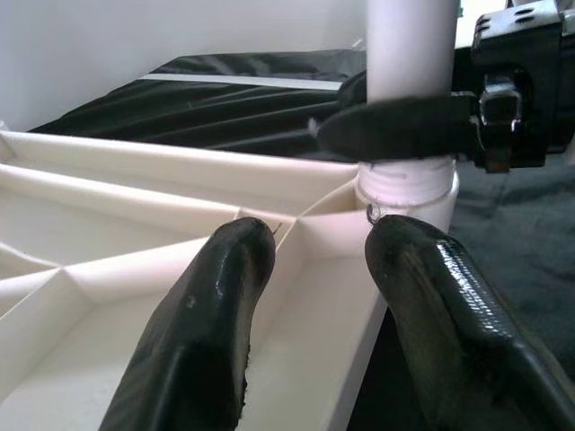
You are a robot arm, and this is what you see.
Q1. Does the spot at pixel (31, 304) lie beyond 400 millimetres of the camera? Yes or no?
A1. no

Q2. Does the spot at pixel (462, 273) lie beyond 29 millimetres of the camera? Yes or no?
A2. yes

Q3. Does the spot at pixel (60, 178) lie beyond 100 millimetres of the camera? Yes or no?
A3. yes

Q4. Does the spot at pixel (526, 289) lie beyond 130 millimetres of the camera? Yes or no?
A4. yes

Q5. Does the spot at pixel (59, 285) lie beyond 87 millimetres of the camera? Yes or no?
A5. yes

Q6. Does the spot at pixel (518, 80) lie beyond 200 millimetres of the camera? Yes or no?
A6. no

